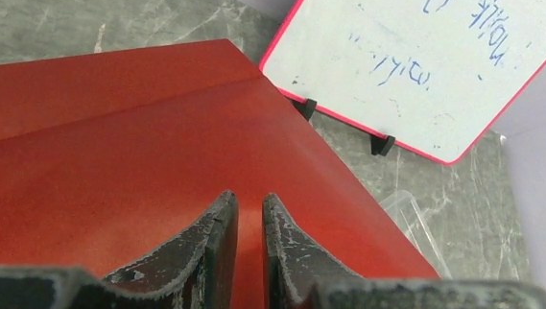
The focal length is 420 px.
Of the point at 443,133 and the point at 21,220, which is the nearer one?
the point at 21,220

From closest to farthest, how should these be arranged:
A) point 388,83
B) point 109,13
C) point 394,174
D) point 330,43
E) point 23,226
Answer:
point 23,226 < point 109,13 < point 330,43 < point 388,83 < point 394,174

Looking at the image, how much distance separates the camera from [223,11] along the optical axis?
1.710ft

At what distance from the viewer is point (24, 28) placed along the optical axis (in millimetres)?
364

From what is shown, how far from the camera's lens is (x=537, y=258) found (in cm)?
83.3

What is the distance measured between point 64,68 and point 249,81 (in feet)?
0.458

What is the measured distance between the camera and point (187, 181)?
23.9 cm

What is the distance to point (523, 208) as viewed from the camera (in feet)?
2.879

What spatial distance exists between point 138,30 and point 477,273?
62.1 centimetres

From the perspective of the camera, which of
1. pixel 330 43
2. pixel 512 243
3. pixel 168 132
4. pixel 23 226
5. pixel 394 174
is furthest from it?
pixel 512 243

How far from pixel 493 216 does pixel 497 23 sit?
0.383 metres

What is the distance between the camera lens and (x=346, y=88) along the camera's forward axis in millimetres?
523

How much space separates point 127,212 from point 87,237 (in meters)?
0.023

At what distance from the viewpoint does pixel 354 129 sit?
0.603 metres

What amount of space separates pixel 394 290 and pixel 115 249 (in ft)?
0.611

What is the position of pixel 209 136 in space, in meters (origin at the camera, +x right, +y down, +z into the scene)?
(-0.042, -0.012, 0.275)

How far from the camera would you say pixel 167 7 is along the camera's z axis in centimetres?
47.0

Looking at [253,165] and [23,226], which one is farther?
[253,165]

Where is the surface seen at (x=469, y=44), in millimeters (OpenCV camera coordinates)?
(260, -145, 547)

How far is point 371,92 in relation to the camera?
540 mm

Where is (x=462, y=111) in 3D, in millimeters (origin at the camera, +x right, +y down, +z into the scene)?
(283, -64, 622)

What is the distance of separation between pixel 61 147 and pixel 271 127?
14.2 centimetres
